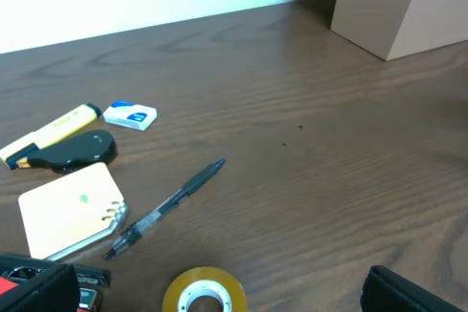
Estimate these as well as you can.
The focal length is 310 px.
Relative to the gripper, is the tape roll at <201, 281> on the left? Yes.
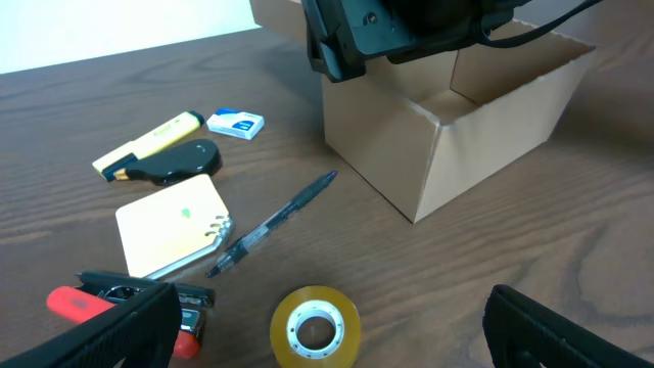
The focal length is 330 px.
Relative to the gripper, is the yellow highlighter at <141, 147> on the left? Yes.
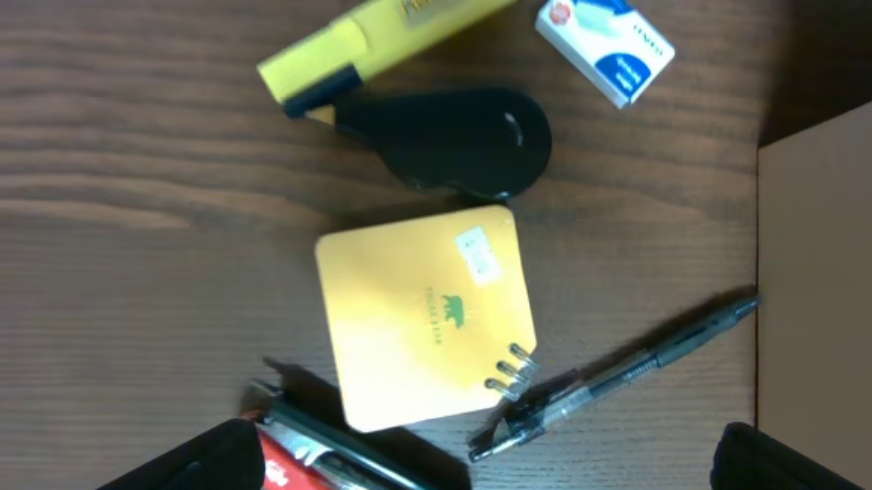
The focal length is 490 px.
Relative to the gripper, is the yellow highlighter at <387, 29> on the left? Yes.
